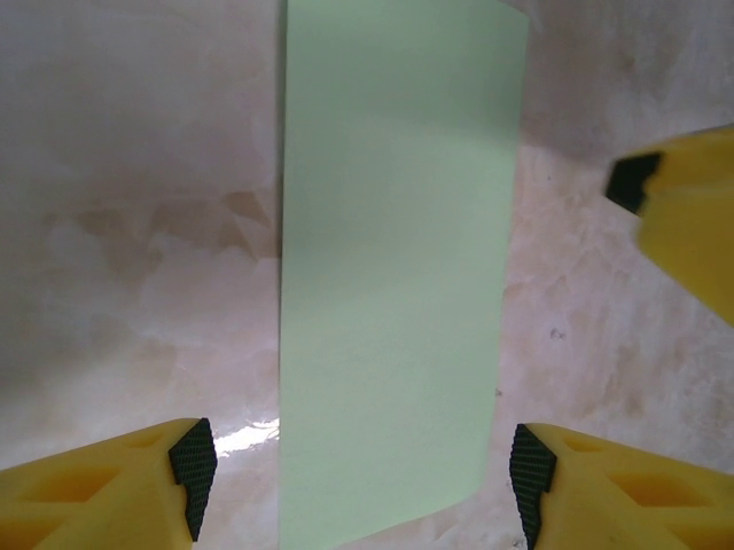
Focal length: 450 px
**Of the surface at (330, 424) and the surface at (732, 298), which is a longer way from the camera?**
surface at (330, 424)

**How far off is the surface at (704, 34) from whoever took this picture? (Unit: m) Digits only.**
0.293

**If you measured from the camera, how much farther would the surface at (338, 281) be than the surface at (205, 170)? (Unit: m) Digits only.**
0.029

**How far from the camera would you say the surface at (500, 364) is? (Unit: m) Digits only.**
0.208

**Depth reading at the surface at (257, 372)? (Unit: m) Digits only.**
0.139

